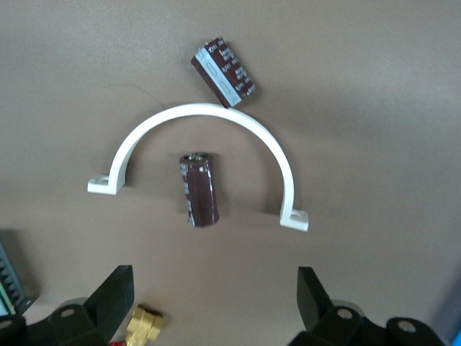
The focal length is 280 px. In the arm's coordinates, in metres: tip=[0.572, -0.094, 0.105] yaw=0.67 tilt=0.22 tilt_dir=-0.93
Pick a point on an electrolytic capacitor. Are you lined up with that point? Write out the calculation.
Electrolytic capacitor: pixel (201, 189)
Spot straight below the gripper: (222, 204)
Gap right in the image ≈ -0.017 m
Gap up in the image ≈ 0.026 m
Image right, in the arm's axes = (cos(yaw), sin(yaw)) = (cos(0.67), sin(0.67)) = (0.784, 0.621)
Image up, in the arm's axes = (-sin(yaw), cos(yaw)) = (-0.621, 0.784)
Move = gap right × image right + gap up × image up = -0.017 × (0.784, 0.621) + 0.026 × (-0.621, 0.784) = (-0.029, 0.010) m
Target = tip + move = (0.572, -0.094) + (-0.029, 0.010) = (0.543, -0.084) m
Distance to move = √((-0.029)² + 0.010²) = 0.031 m
Lined up (within 0.02 m)? 0.031 ≥ 0.02, so no
